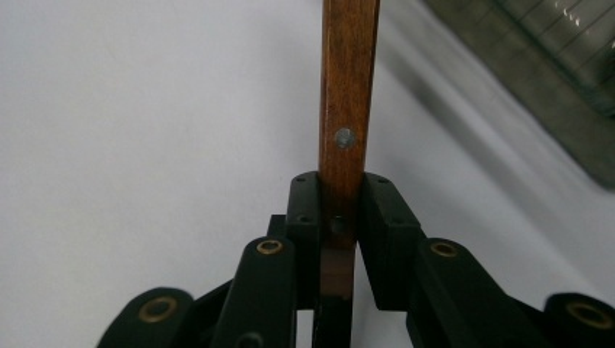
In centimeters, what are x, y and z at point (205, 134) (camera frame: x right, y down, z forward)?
(-4.7, -1.8, 14.4)

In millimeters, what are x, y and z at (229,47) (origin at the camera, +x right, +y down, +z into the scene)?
(-36, -59, 145)

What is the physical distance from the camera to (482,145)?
0.129 metres

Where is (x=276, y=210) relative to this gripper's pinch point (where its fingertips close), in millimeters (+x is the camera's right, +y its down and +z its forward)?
(-22, 10, 25)

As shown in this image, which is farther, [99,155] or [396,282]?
[99,155]

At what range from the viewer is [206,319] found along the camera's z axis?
0.062m

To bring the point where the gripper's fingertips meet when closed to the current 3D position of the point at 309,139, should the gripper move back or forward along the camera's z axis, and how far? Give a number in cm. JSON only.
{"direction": "forward", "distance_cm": 2.6}

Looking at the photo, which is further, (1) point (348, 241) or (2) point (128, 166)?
(2) point (128, 166)

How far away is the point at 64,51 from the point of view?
0.156 m

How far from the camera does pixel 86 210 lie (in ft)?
0.489

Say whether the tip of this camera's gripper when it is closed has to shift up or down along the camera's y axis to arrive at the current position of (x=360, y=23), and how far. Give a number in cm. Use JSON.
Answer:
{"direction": "up", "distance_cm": 4.3}

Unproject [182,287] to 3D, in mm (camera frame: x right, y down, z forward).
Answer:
(-56, 51, 141)

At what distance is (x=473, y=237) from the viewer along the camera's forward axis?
126 millimetres

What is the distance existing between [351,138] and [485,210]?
77 millimetres

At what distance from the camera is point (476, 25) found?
0.421 ft

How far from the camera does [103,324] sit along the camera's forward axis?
0.473 ft

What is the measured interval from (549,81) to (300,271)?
0.127 meters

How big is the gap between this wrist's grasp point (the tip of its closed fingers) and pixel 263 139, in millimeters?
45

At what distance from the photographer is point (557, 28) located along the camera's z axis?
0.128 meters

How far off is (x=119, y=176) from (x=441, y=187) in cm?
14.5

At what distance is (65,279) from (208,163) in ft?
0.290

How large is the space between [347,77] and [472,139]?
7.6 centimetres

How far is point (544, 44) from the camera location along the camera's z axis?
5.04 inches

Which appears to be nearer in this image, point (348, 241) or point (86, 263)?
point (348, 241)
